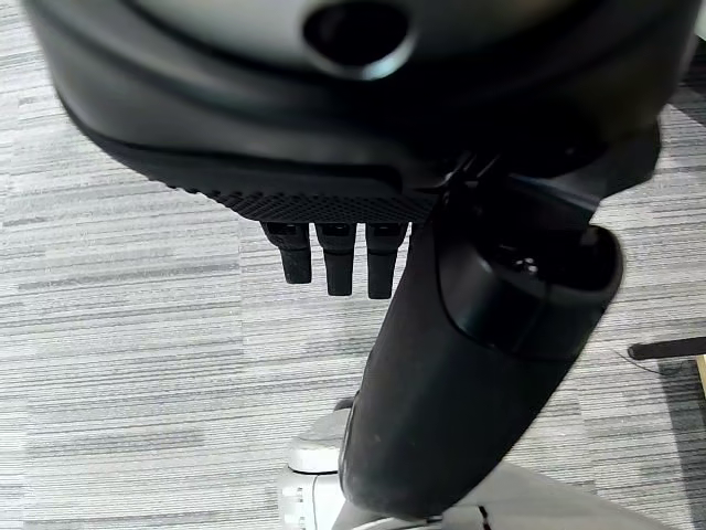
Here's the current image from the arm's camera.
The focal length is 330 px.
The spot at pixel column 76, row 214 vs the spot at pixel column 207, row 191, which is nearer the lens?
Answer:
The spot at pixel column 207, row 191
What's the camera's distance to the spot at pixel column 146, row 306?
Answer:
55.4 cm
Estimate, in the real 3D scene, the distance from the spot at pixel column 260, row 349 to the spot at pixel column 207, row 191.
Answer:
51.6 cm
